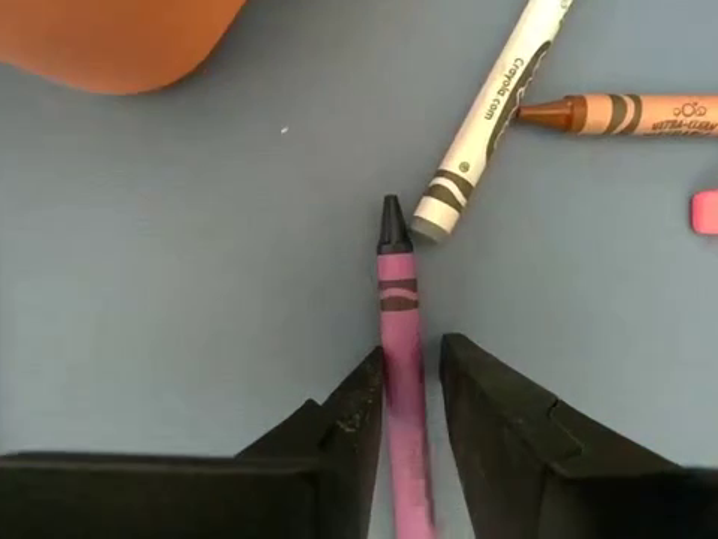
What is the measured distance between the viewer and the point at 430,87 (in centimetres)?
10.4

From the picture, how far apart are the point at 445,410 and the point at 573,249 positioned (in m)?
0.05

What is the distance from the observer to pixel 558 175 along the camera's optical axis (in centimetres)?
10.7

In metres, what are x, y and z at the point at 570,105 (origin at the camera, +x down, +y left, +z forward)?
(-0.034, -0.043, 0.099)

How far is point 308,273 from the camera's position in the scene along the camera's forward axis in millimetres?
105

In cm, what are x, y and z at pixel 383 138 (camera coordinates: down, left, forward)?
(-2.8, -0.5, 10.5)

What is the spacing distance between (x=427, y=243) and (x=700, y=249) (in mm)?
63

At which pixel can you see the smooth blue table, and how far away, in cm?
(174, 285), 10.4 cm

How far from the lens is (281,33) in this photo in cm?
10.3

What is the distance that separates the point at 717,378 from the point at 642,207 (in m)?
0.04

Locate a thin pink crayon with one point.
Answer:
(397, 315)

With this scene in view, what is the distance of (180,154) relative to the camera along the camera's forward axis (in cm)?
10.3

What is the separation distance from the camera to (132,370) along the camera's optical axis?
10.5 cm

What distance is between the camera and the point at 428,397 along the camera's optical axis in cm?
10.7

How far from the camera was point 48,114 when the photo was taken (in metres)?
0.10

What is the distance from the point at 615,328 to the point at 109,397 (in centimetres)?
11.4
